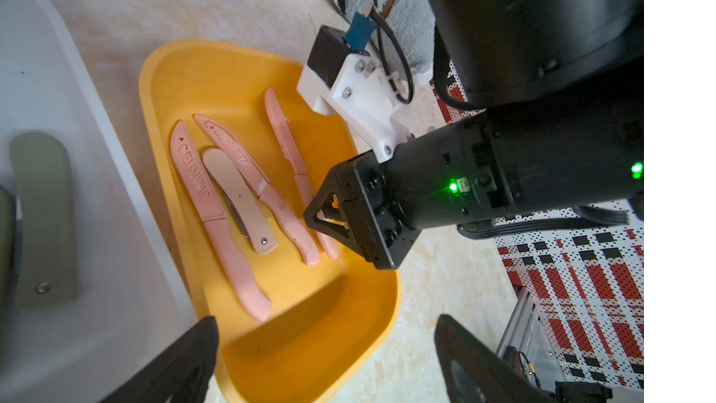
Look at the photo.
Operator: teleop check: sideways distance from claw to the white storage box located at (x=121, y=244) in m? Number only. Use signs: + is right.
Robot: -0.137
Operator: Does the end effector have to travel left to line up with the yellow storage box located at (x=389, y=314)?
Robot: Nope.
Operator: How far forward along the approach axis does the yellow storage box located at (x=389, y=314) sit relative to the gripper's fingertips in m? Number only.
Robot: 0.070
